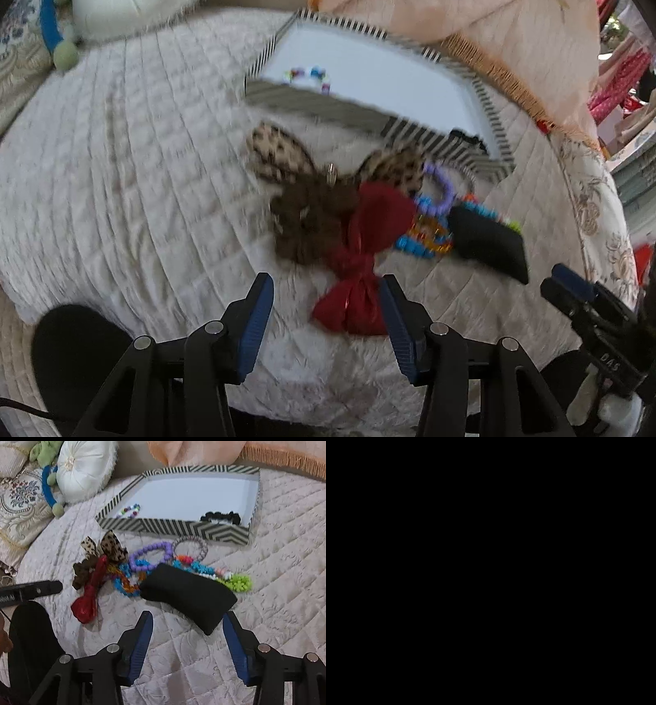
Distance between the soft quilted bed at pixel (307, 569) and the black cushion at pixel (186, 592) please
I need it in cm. About 16.5cm
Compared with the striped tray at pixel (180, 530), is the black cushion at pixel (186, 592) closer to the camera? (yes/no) Yes
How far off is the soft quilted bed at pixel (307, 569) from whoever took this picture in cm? About 16.3cm
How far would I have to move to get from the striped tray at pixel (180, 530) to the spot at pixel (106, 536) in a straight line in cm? About 11.3cm
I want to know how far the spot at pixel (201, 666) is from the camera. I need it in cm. About 15.1cm
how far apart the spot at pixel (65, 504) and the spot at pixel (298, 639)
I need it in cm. About 95.3cm
